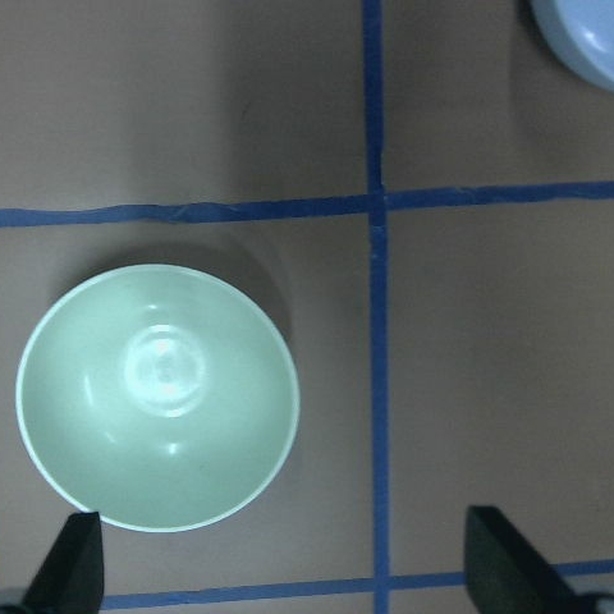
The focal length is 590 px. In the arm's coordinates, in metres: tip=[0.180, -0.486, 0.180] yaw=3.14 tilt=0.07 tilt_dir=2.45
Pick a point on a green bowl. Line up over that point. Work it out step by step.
Green bowl: at (157, 383)
Where the gripper would land: (242, 367)
Gap right in the picture ≈ -0.047 m
Gap up in the picture ≈ -0.011 m
Picture right, in the arm's axes = (cos(yaw), sin(yaw)) = (cos(3.14), sin(3.14)) = (-1.000, 0.002)
Picture up, in the arm's axes = (-sin(yaw), cos(yaw)) = (-0.002, -1.000)
Move = gap right * picture right + gap up * picture up = -0.047 * (-1.000, 0.002) + (-0.011) * (-0.002, -1.000) = (0.047, 0.011) m
Goal = tip + move = (0.180, -0.486) + (0.047, 0.011) = (0.227, -0.475) m
Distance to move = sqrt(0.047^2 + 0.011^2) = 0.048 m
Lined up before the move (within 0.02 m)? 0.048 >= 0.02, so no
